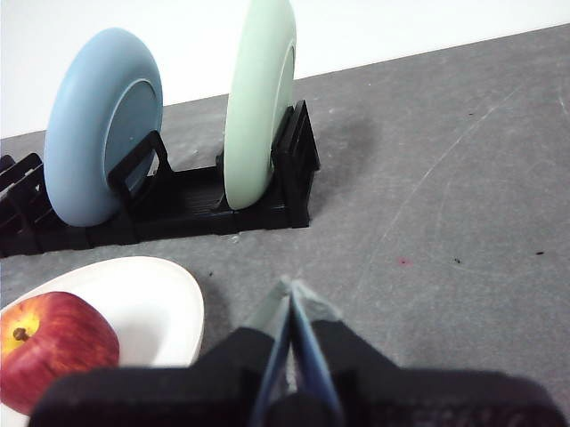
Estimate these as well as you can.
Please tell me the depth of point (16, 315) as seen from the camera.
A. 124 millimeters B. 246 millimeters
B
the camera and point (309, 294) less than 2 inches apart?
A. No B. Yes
A
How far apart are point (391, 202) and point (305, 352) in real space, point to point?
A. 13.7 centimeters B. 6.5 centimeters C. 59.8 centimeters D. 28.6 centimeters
D
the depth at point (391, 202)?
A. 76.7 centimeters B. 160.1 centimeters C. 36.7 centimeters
C
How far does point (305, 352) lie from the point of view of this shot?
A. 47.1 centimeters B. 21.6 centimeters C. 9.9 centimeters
C
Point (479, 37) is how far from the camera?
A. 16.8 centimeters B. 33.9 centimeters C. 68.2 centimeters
C
